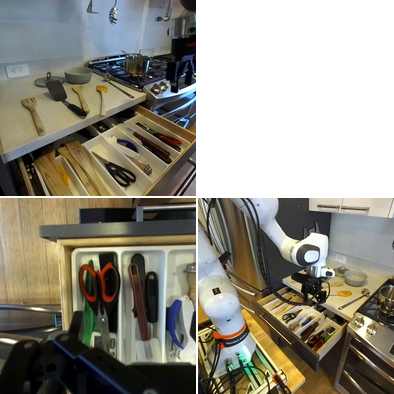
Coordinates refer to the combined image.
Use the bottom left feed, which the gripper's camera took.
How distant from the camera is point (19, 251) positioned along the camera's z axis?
4.092 ft

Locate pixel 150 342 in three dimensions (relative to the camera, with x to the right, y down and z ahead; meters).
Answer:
(0.108, 0.097, 0.410)

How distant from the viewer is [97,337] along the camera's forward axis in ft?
1.427

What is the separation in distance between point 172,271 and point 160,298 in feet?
0.212

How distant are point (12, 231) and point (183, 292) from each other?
3.746ft

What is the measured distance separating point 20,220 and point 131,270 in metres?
1.052

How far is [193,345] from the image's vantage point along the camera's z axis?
0.425 metres

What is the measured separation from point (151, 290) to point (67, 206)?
0.961m

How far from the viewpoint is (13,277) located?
1277 millimetres

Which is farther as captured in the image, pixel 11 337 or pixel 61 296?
pixel 11 337

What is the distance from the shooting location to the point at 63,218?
119.3 centimetres

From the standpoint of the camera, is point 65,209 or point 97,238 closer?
point 97,238

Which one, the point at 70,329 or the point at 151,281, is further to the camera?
the point at 151,281

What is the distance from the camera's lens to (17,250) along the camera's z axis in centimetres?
124.8

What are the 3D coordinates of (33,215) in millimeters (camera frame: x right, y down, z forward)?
(-390, -485, 1203)

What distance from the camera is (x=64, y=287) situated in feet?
1.249

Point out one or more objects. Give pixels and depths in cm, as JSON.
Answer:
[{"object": "white divider tray", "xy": [191, 246], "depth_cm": 39.0}]

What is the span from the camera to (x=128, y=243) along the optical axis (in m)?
0.377
